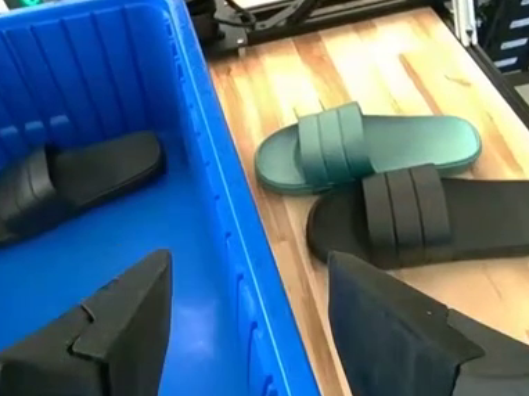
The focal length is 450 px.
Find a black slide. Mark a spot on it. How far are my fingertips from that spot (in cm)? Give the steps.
Where the fingertips would meet: pixel (258, 273), depth ~ 11.0 cm
Black slide: pixel (409, 219), depth ~ 43.6 cm
Ahead = object depth - fingertip depth = 43.6 - 11.0 = 32.6 cm
Right of the fingertips ~ 17.8 cm
Down from the fingertips ~ 0.5 cm
Straight-line distance = sqrt(ahead**2 + right**2 + down**2) = sqrt(32.6**2 + 17.8**2 + 0.5**2) = 37.1 cm
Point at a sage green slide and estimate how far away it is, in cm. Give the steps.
Position in the image: (344, 144)
Edges: (255, 158), (474, 128)
Apparent size = sqrt((474 - 255)**2 + (158 - 128)**2) = 221 px
True size ~ 25.9 cm
Distance = focal length * true size / apparent size = 450 * 25.9 / 221 = 52.7 cm
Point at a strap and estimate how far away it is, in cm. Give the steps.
Position in the image: (33, 209)
Edges: (20, 161), (40, 230)
Apparent size = sqrt((40 - 20)**2 + (230 - 161)**2) = 72 px
True size ~ 8.4 cm
Distance = focal length * true size / apparent size = 450 * 8.4 / 72 = 52.5 cm
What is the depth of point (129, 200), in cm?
54.8
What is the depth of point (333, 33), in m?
0.702
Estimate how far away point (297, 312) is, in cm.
46.3
